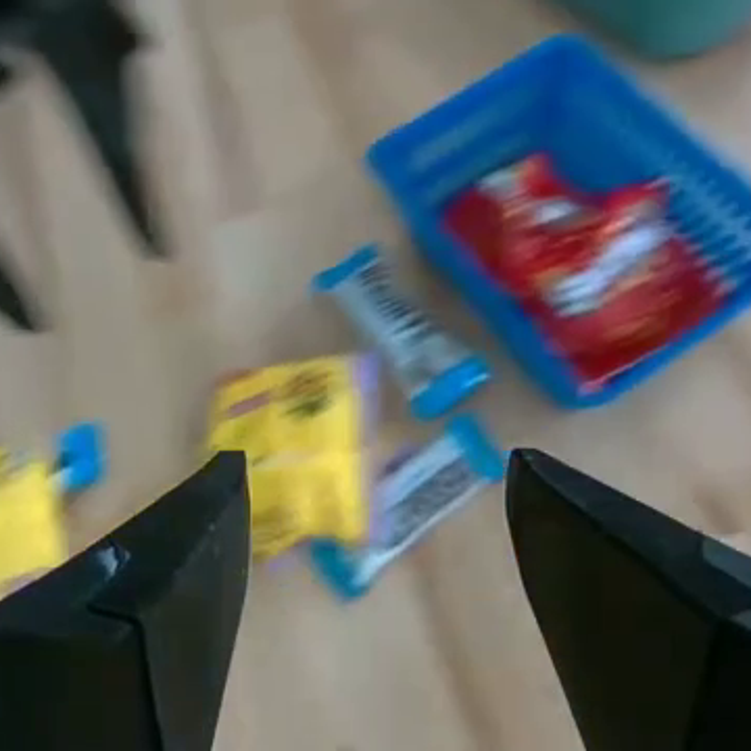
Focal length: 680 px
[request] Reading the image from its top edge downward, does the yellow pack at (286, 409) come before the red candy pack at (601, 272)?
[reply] No.
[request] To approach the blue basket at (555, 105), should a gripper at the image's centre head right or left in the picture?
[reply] Right.
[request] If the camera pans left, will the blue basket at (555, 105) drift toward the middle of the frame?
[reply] No.
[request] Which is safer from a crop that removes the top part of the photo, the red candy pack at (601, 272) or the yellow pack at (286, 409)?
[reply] The yellow pack.
